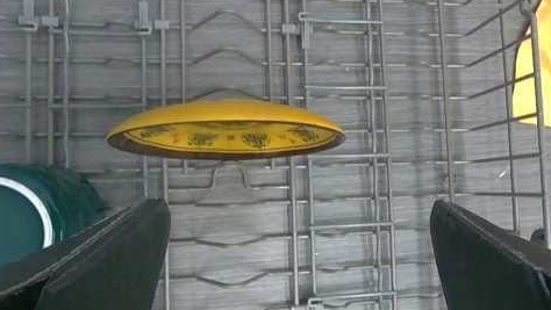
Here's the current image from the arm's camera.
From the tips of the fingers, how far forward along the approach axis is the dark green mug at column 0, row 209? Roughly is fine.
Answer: ~6 centimeters
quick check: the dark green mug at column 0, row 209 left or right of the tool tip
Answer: left
